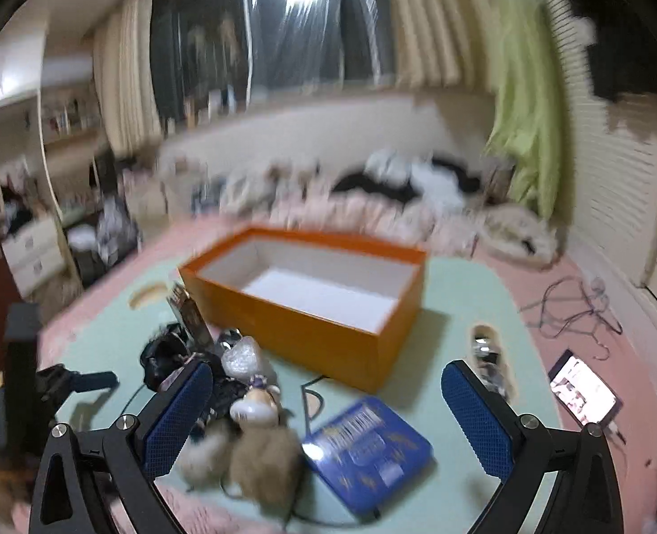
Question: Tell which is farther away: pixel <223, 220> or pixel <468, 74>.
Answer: Pixel <223, 220>.

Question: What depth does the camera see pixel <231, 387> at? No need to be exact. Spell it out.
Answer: Nineteen centimetres.

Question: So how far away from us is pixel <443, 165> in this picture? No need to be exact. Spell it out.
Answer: One hundred nine centimetres.

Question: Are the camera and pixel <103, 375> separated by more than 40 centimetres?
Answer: No.

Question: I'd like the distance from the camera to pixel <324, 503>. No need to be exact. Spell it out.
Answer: Twelve centimetres.

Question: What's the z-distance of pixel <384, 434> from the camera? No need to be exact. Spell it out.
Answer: Fifteen centimetres.

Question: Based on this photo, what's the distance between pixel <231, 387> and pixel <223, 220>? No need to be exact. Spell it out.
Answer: One hundred twenty-seven centimetres.

